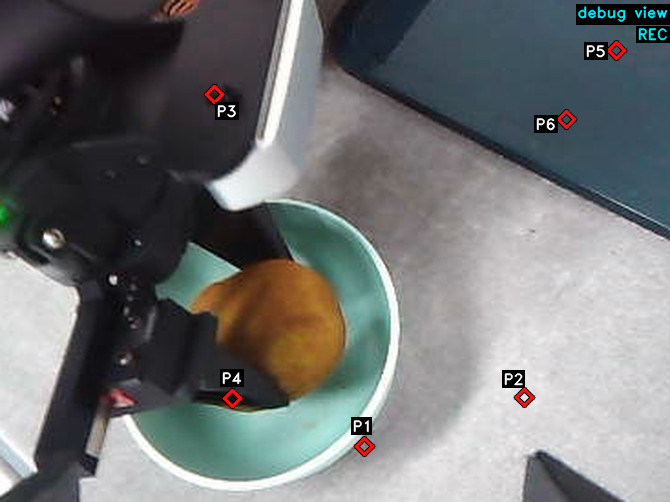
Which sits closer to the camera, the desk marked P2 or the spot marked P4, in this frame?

The spot marked P4

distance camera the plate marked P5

392 mm

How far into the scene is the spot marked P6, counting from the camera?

383 mm

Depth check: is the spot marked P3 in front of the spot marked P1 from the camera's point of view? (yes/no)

Yes

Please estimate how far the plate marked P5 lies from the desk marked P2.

169 mm

